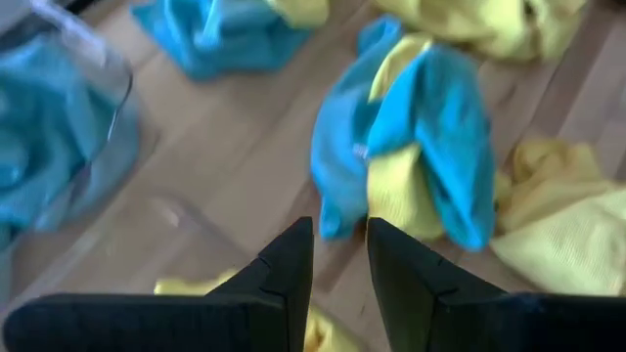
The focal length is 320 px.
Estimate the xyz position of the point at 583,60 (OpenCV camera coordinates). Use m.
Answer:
(0.385, -0.171, 0.450)

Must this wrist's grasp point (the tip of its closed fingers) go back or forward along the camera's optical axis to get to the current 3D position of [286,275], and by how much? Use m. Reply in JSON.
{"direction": "back", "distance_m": 0.044}

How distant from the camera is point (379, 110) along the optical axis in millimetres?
302

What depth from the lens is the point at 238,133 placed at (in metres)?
0.348

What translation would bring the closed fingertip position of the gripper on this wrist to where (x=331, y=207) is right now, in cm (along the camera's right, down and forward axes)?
(0.5, 0.9, 19.8)

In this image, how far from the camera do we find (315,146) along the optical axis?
0.342m

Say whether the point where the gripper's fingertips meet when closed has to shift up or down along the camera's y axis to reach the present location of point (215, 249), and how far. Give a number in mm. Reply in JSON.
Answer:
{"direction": "down", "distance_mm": 51}

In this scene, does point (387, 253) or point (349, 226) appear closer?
point (387, 253)

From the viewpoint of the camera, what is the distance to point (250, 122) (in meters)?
0.353

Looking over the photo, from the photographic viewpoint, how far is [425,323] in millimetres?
64

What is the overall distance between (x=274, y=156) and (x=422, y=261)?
286mm

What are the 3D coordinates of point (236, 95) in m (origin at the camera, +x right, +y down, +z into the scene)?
(-0.090, -0.095, 0.359)

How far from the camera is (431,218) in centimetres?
30.8

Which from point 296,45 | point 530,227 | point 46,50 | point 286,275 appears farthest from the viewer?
point 296,45

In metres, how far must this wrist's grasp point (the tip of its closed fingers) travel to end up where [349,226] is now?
0.207

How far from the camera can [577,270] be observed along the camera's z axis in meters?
0.296

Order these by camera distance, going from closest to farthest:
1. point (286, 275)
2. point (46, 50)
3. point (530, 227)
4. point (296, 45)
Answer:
1. point (286, 275)
2. point (46, 50)
3. point (530, 227)
4. point (296, 45)

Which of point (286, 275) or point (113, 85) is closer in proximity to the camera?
point (286, 275)

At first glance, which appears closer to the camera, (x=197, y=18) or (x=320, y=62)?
(x=197, y=18)

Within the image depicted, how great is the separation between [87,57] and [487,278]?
1.657 feet

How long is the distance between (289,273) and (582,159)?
434 millimetres

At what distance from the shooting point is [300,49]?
0.386 metres

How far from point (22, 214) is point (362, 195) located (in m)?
0.300

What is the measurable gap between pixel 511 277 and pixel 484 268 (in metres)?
0.032

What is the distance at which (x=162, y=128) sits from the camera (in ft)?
1.106

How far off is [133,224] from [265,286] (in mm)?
302

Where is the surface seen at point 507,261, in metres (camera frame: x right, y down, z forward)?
(0.204, 0.088, 0.335)
